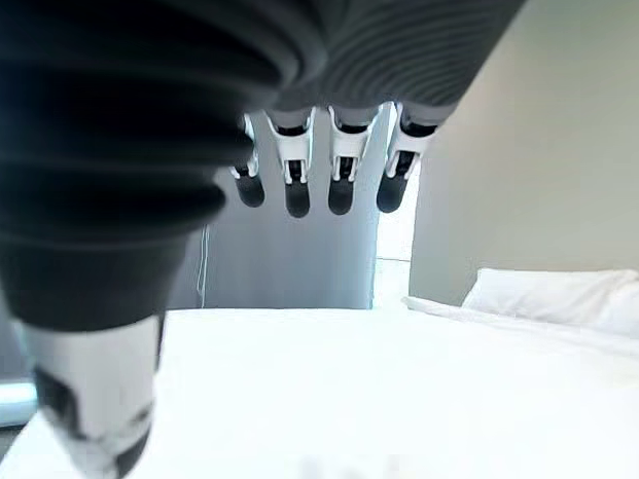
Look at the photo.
Of the point at <63, 409> and the point at <406, 139>, the more remote from the camera is the point at <406, 139>.
Of the two, the point at <203, 173> and the point at <623, 103>, the one nearest the camera is the point at <203, 173>.
From the viewpoint of this photo, the point at <91, 305> is 6 cm away.
The point at <60, 226> is at a depth of 5 cm.
Judging by eye, the point at <131, 254> is 6 cm from the camera.
